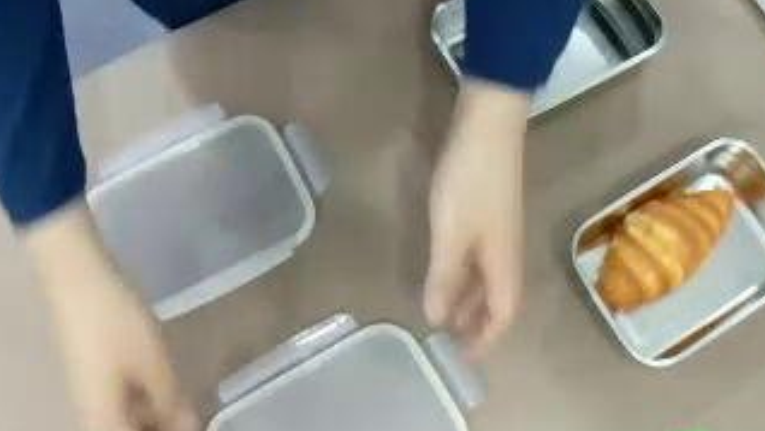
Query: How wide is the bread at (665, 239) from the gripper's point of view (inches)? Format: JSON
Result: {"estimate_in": 2.7}
